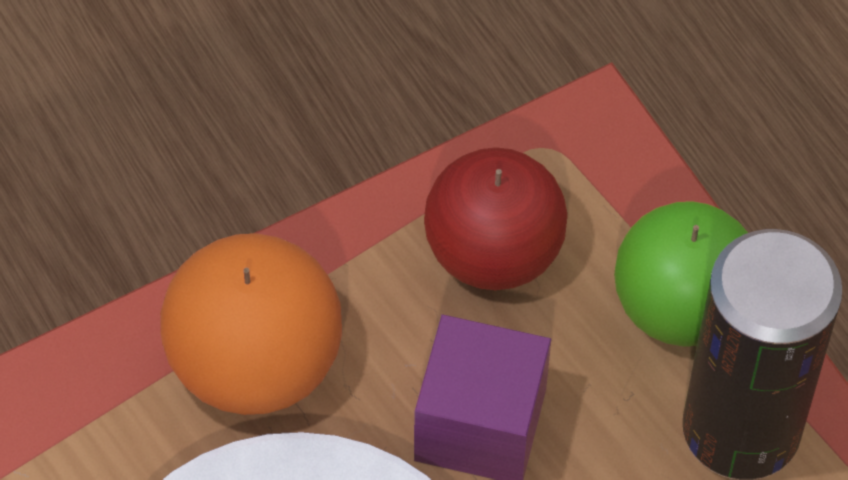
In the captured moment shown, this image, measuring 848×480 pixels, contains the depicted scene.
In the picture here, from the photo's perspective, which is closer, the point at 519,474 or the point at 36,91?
the point at 519,474

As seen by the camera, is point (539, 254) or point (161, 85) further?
point (161, 85)

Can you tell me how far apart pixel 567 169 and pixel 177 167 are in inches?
33.19

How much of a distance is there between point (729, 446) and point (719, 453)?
11 mm

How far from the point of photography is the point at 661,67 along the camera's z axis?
2.124 meters

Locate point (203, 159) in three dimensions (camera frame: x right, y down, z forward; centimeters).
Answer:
(-17.0, -6.2, 207.6)

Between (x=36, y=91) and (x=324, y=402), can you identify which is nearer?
(x=324, y=402)

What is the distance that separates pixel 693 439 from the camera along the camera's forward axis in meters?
1.179

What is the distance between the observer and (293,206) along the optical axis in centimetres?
205.5

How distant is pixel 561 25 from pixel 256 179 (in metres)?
0.279

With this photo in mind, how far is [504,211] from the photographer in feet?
3.903

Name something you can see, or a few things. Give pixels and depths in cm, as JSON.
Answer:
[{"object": "block", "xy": [481, 399], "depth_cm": 115.2}]

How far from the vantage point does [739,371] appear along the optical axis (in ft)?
3.618

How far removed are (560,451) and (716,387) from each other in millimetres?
97

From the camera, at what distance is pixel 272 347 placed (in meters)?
1.147

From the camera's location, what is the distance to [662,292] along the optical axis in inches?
46.38

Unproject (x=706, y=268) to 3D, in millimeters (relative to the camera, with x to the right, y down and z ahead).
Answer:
(123, 12, 1176)

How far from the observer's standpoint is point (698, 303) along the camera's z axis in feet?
3.860
